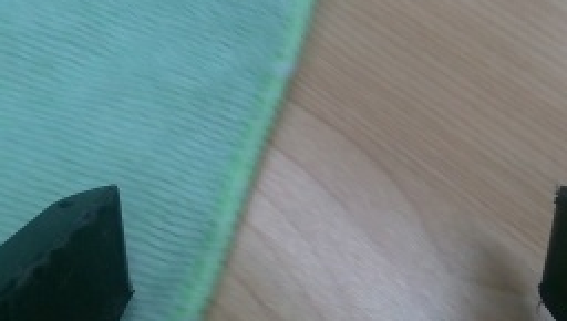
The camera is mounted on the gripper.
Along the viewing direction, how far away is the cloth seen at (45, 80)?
130 millimeters
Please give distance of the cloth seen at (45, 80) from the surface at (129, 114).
26 millimeters
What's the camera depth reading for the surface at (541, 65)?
132 millimeters
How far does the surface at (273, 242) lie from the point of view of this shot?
111 millimeters
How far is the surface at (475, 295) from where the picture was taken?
105 millimeters
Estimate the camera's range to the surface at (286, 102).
127 millimeters
